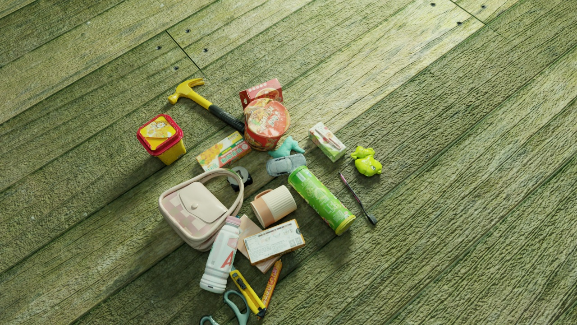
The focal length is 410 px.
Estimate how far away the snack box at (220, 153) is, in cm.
127.2
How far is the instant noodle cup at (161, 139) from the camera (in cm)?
125.0
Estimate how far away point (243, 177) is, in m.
1.211
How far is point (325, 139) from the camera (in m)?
1.234
